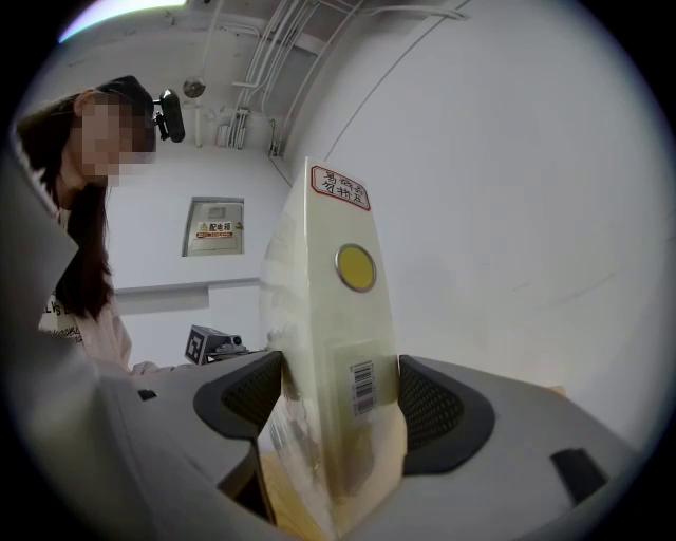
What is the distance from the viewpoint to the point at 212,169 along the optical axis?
1.148 m

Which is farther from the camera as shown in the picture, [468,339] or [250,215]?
[250,215]

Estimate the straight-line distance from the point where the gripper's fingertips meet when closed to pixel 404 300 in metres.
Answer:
0.570

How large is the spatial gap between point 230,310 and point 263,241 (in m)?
0.575

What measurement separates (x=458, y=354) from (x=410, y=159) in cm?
73.3

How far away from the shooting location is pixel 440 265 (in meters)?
0.480

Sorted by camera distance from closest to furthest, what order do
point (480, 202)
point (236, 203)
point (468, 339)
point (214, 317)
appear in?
point (480, 202) → point (468, 339) → point (214, 317) → point (236, 203)

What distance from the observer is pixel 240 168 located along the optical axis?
1.302 m

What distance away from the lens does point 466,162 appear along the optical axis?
36.2cm

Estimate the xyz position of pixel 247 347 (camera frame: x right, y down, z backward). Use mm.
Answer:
(-618, 504, -937)

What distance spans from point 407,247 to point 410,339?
0.366 m

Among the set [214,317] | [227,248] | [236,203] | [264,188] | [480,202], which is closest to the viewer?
[480,202]

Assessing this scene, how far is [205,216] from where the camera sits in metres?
1.040

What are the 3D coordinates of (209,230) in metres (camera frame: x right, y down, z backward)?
(-1.013, -0.325, -1.030)

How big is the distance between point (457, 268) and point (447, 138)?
1.469 feet

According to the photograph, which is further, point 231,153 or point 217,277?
point 231,153

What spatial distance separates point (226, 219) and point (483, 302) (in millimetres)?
1630

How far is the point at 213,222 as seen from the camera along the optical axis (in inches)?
41.90

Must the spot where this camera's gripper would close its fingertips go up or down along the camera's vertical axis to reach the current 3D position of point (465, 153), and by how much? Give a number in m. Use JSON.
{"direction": "up", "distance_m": 0.428}

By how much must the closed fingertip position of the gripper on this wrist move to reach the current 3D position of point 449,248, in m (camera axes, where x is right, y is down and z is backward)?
(0.361, -0.129, -0.346)

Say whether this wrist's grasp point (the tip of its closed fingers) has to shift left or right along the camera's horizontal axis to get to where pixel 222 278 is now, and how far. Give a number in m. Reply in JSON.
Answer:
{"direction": "left", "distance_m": 0.800}

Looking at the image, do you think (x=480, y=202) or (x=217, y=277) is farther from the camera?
(x=217, y=277)

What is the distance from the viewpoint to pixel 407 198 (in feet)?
1.837

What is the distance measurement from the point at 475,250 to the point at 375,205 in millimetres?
459

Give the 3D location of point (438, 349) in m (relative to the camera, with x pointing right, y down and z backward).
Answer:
(0.352, 0.273, -0.482)

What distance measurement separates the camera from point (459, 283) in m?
0.430

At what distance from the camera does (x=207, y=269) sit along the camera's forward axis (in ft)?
3.038
